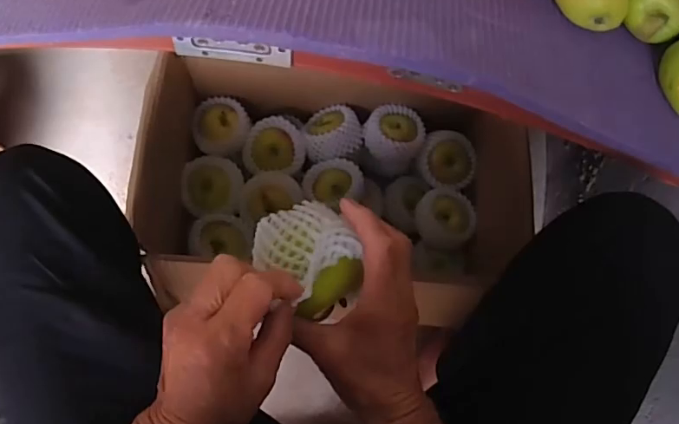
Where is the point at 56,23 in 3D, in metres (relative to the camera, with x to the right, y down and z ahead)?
(-0.221, -0.171, 0.383)

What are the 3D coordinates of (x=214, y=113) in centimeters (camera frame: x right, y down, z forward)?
(-16.2, -13.7, 70.4)

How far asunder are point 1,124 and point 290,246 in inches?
29.56

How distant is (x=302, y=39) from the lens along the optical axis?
0.38 meters

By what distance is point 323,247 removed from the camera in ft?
1.09

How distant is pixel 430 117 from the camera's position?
75.1cm

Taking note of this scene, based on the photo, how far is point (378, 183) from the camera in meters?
0.77

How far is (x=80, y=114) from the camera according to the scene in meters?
0.82

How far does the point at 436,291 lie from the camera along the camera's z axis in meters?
0.68

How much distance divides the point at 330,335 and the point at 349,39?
0.21m

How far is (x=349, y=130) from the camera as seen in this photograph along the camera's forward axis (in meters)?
0.71

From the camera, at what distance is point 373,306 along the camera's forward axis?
32.6 cm

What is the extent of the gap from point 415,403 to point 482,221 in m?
0.40

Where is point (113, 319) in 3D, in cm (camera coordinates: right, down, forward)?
(-17.2, 7.8, 37.5)

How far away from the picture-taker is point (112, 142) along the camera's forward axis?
2.651 feet
